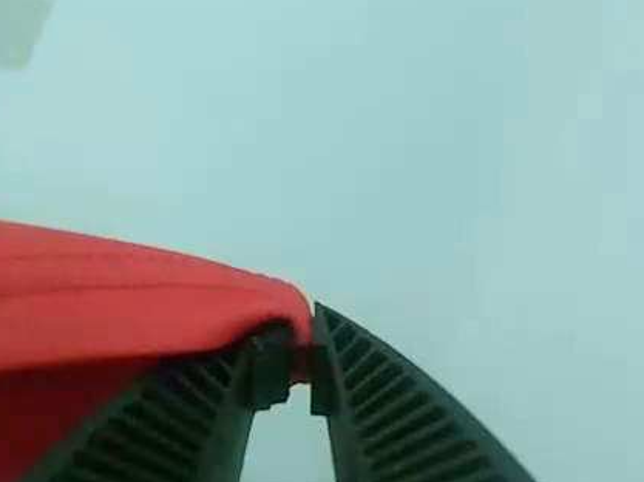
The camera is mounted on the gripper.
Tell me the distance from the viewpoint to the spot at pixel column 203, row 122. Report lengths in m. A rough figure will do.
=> 0.56 metres, roughly.
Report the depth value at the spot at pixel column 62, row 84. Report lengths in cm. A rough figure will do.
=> About 53 centimetres.
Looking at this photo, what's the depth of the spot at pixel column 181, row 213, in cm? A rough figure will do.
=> Looks like 58 centimetres.
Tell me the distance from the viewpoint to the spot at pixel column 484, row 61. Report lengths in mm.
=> About 542 millimetres from the camera.
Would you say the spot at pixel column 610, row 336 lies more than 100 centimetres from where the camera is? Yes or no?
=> No
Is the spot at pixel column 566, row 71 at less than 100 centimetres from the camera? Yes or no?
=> Yes
